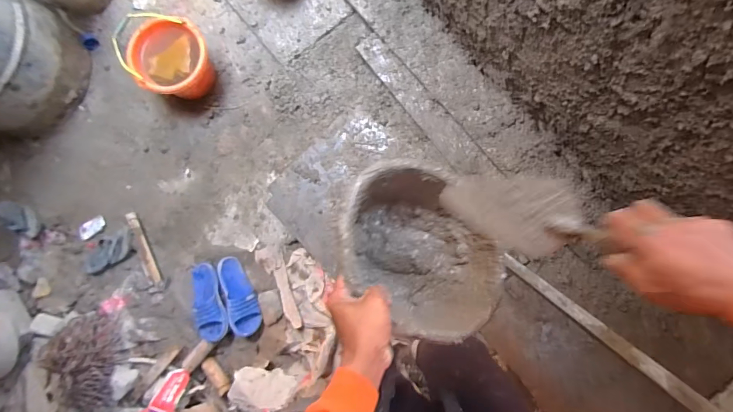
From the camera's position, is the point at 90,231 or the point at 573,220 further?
the point at 90,231

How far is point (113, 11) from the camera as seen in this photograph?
155.2 cm

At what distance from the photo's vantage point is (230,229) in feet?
4.72

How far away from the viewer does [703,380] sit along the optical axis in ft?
3.52

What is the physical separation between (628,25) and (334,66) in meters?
0.97

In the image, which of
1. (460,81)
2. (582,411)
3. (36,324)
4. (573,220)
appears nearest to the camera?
(573,220)

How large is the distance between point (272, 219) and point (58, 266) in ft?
2.96

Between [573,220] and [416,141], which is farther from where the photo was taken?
[416,141]

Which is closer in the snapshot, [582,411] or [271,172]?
[582,411]

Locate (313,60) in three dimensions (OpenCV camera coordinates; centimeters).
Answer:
(-19.8, -54.3, 145.5)

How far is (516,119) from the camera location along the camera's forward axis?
1.25m

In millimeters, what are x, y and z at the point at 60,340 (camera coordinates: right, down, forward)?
(-1092, 483, 1391)

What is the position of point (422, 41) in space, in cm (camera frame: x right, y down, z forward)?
(19.1, -55.6, 131.6)

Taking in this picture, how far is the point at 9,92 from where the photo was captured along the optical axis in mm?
1311

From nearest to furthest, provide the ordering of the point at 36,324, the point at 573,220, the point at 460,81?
the point at 573,220, the point at 460,81, the point at 36,324

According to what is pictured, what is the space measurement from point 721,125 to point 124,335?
177.5cm

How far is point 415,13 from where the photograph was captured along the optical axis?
131.4cm

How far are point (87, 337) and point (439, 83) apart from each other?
154.0cm

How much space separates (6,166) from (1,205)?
0.15 meters

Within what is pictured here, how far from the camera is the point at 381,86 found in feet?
4.51

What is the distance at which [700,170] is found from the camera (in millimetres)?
758

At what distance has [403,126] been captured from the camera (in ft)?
4.44

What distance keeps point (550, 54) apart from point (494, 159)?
410mm
